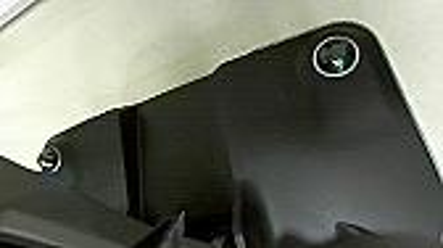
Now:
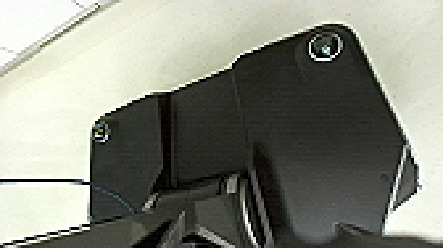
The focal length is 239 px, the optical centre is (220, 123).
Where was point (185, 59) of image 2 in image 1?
[160, 53]
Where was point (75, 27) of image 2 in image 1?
[26, 13]
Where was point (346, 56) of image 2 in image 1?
[365, 70]
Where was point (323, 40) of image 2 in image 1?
[333, 49]
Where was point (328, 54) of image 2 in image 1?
[340, 68]
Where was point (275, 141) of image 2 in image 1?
[269, 184]
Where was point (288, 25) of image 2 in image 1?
[281, 12]
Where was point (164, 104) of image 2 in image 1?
[127, 122]
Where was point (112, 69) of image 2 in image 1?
[74, 64]
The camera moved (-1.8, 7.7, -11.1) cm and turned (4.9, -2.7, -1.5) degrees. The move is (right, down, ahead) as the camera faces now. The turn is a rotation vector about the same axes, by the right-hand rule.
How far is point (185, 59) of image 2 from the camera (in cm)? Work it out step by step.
Match in image 1: (160, 53)
Lens distortion: small
With the camera's turn undone = (160, 53) rotated by (-4.9, 2.7, 1.5) degrees = (174, 74)
Disparity in y = 74 - 59 = 15 px
Pixels from centre = 74 - 123 = -49 px
Depth = (focal length × move down - pixels from centre × move ahead) / disparity = (239 × 7.7 - (-49) × (-11.1)) / 15 = (1840.3 - 543.9) / 15 = 1296.4 / 15 = 86.4 cm
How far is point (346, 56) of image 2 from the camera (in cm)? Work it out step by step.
Match in image 1: (365, 70)
Lens distortion: small
With the camera's turn undone = (365, 70) rotated by (-4.9, 2.7, 1.5) degrees = (380, 94)
Disparity in y = 94 - 56 = 38 px
Pixels from centre = 94 - 123 = -29 px
Depth = (focal length × move down - pixels from centre × move ahead) / disparity = (239 × 7.7 - (-29) × (-11.1)) / 38 = (1840.3 - 321.9) / 38 = 1518.4 / 38 = 40.0 cm
